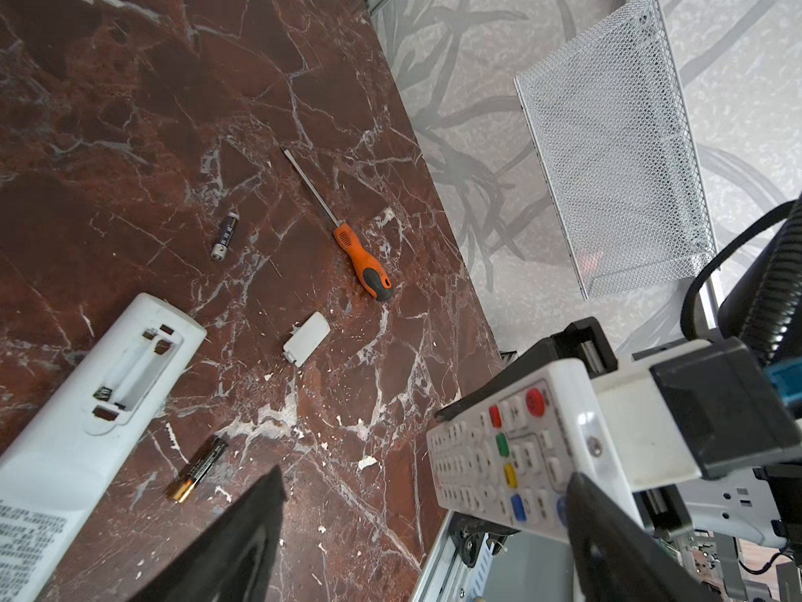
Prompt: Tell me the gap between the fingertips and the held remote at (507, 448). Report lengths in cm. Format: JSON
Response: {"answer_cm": 4.4}

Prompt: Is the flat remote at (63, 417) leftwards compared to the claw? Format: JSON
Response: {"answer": true}

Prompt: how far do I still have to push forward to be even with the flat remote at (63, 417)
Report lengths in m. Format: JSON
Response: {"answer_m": 0.082}

